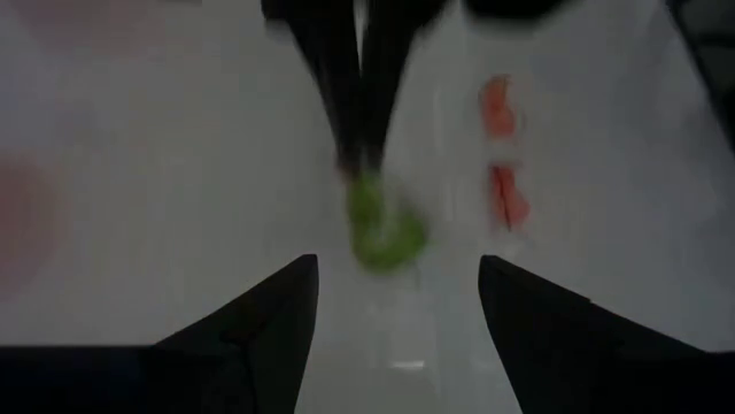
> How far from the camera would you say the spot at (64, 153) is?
Judging by eye, the spot at (64, 153) is 0.257 m from the camera.
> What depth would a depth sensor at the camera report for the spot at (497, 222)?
From the lens, the spot at (497, 222) is about 0.264 m away.
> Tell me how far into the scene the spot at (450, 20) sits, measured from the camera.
The estimated depth of the spot at (450, 20) from the camera is 0.342 m.
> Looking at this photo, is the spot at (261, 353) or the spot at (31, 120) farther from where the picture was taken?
From the camera's viewpoint, the farther of the spot at (261, 353) and the spot at (31, 120) is the spot at (31, 120).
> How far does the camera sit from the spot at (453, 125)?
The spot at (453, 125) sits 0.295 m from the camera.
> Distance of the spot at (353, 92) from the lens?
Judging by eye, the spot at (353, 92) is 0.127 m from the camera.
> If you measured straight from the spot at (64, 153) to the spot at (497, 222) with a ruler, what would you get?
Measured point to point, the spot at (64, 153) and the spot at (497, 222) are 0.308 m apart.
